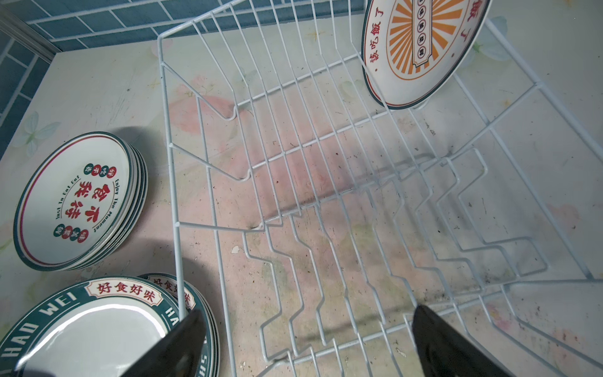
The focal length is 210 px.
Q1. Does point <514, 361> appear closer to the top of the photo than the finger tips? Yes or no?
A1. No.

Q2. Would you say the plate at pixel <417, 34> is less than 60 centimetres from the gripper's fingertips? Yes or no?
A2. Yes.

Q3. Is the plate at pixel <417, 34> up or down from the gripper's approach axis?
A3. Up.

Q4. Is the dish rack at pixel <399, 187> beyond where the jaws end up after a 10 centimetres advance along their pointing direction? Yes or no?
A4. Yes.

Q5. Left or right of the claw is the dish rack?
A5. Right.

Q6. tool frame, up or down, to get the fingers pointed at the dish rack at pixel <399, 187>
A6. Down.

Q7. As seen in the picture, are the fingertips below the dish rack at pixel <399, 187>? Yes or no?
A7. Yes.

